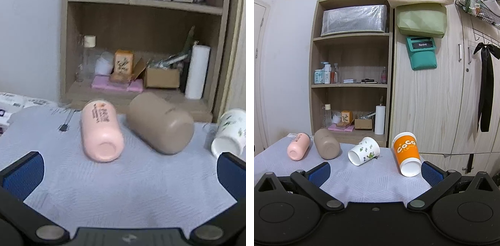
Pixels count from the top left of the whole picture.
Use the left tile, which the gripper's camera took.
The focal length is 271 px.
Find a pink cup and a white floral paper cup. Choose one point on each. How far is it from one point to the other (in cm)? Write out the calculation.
Pink cup: pixel (101, 130), depth ~ 38.8 cm
White floral paper cup: pixel (233, 134), depth ~ 41.1 cm
Difference in the image plane ~ 21.0 cm
Depth difference = 41.1 - 38.8 = 2.3 cm
Straight-line distance = sqrt(difference in the image plane**2 + depth difference**2) = sqrt(21.0**2 + 2.3**2) = 21.1 cm
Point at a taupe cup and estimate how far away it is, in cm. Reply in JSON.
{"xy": [161, 127], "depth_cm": 41.5}
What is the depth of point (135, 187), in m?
0.36
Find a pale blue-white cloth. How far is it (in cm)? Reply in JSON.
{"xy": [143, 194], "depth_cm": 34.4}
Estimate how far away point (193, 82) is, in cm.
89.5
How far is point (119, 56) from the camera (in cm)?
100.8
